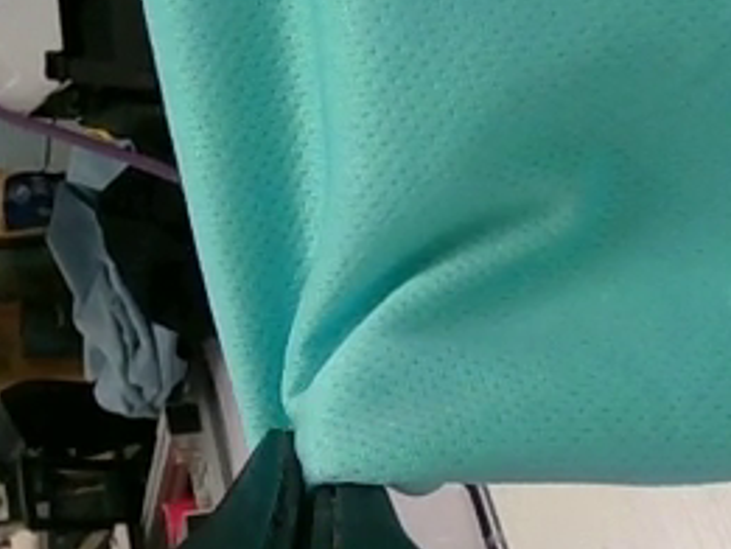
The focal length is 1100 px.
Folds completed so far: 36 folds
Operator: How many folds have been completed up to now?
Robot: So far, 36 folds have been completed.
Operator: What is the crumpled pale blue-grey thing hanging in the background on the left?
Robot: A piece of fabric or clothing.
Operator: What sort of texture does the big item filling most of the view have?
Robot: It has a mesh-like texture covered in tiny dimples or holes.
Operator: is the cloth near (676, 35) behind pixel (231, 418) depth-wise
Reply YES or NO.
Robot: NO
Operator: Pixel (569, 12) is how far from pixel (502, 463)? Use a full sentence.
Robot: In the real scene, pixel (502, 463) and pixel (569, 12) are separated by 2 in, point to point.
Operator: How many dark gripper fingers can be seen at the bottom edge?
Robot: There are two dark gripper fingers at the bottom edge.
